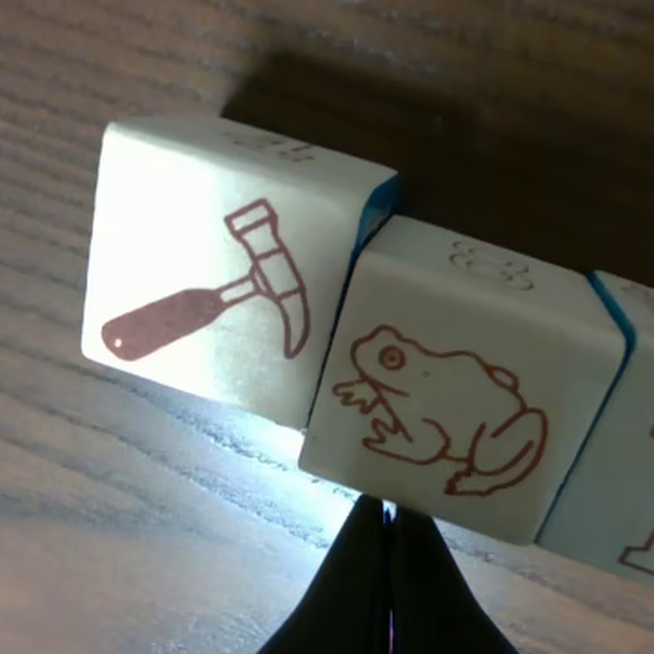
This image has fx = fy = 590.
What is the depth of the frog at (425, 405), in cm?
6.7
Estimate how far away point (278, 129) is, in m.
0.089
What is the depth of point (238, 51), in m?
0.086
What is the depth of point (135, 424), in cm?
11.0
